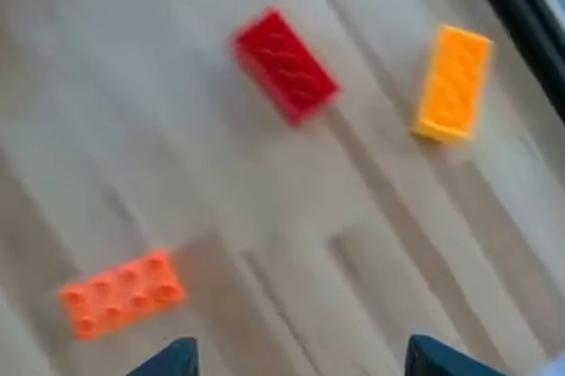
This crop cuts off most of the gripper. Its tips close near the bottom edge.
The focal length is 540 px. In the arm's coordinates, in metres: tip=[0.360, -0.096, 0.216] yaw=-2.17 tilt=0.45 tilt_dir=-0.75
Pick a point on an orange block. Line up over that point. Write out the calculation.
Orange block: at (137, 289)
Spot straight below the gripper: (247, 331)
Error right in the picture ≈ -0.064 m
Error up in the picture ≈ 0.024 m
Picture right, in the arm's axes = (cos(yaw), sin(yaw)) = (cos(-2.17), sin(-2.17)) = (-0.564, -0.826)
Picture up, in the arm's axes = (-sin(yaw), cos(yaw)) = (0.826, -0.564)
Move = error right × picture right + error up × picture up = -0.064 × (-0.564, -0.826) + 0.024 × (0.826, -0.564) = (0.056, 0.039) m
Goal = tip + move = (0.360, -0.096) + (0.056, 0.039) = (0.416, -0.057) m
Distance to move = √(0.056² + 0.039²) = 0.068 m
Lined up before the move (within 0.02 m)? 0.068 ≥ 0.02, so no
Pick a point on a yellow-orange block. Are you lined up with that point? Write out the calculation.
Yellow-orange block: at (457, 74)
Spot straight below the gripper: (247, 331)
Error right in the picture ≈ 0.126 m
Error up in the picture ≈ 0.158 m
Picture right, in the arm's axes = (cos(yaw), sin(yaw)) = (cos(-2.17), sin(-2.17)) = (-0.564, -0.826)
Picture up, in the arm's axes = (-sin(yaw), cos(yaw)) = (0.826, -0.564)
Move = error right × picture right + error up × picture up = 0.126 × (-0.564, -0.826) + 0.158 × (0.826, -0.564) = (0.059, -0.193) m
Goal = tip + move = (0.360, -0.096) + (0.059, -0.193) = (0.419, -0.289) m
Distance to move = √(0.059² + (-0.193)²) = 0.202 m
Lined up (within 0.02 m)? 0.202 ≥ 0.02, so no
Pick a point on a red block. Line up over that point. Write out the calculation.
Red block: at (274, 57)
Spot straight below the gripper: (247, 331)
Error right in the picture ≈ 0.014 m
Error up in the picture ≈ 0.162 m
Picture right, in the arm's axes = (cos(yaw), sin(yaw)) = (cos(-2.17), sin(-2.17)) = (-0.564, -0.826)
Picture up, in the arm's axes = (-sin(yaw), cos(yaw)) = (0.826, -0.564)
Move = error right × picture right + error up × picture up = 0.014 × (-0.564, -0.826) + 0.162 × (0.826, -0.564) = (0.126, -0.103) m
Goal = tip + move = (0.360, -0.096) + (0.126, -0.103) = (0.486, -0.199) m
Distance to move = √(0.126² + (-0.103)²) = 0.163 m
Lined up before the move (within 0.02 m)? 0.163 ≥ 0.02, so no
